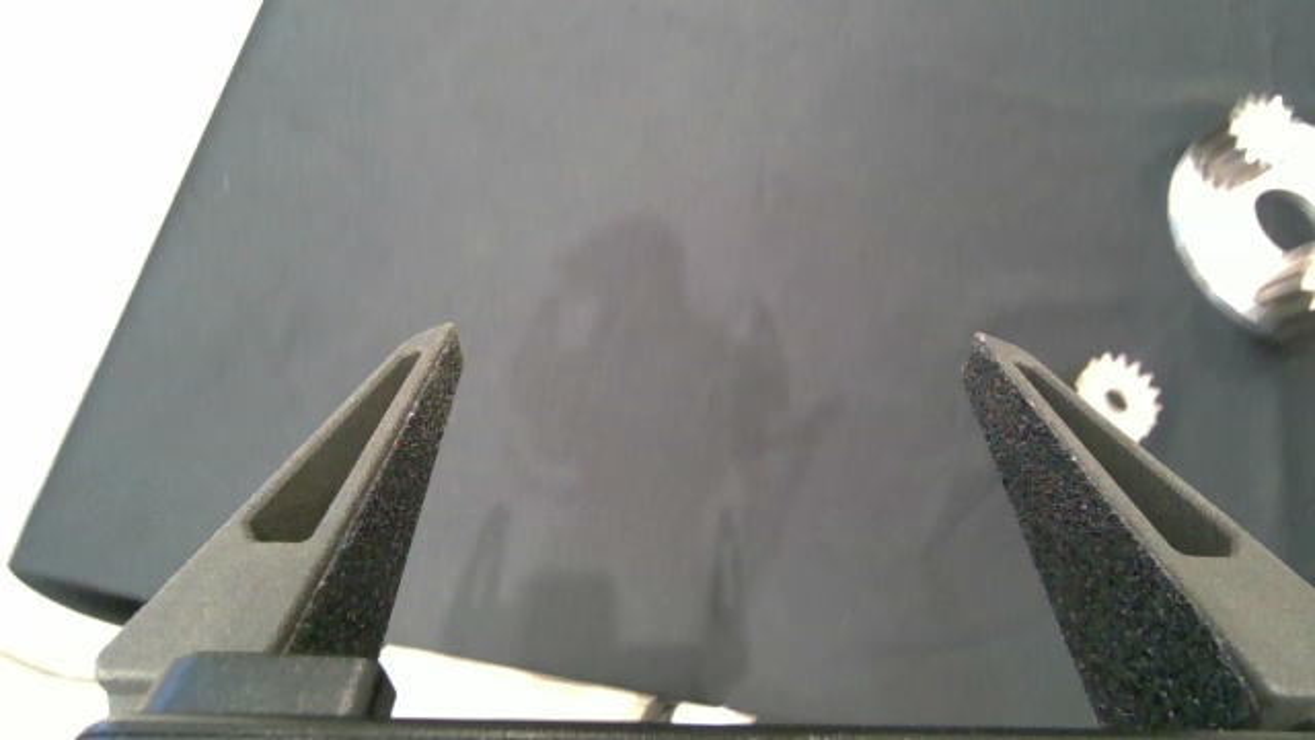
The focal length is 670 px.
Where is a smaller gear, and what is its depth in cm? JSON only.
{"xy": [1116, 389], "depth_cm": 32.6}
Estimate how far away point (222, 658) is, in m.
0.062
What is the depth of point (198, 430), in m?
0.294
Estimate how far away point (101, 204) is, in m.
0.315
